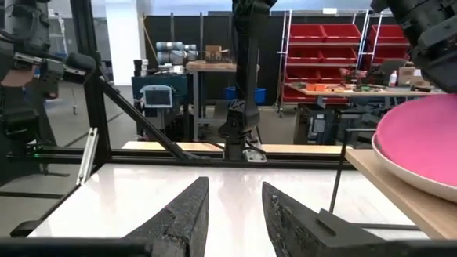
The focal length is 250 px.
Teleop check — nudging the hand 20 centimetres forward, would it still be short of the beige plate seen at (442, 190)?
No

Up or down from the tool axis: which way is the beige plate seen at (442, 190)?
Move the gripper down.

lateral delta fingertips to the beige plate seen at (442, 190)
About 217 millimetres to the right, I think.

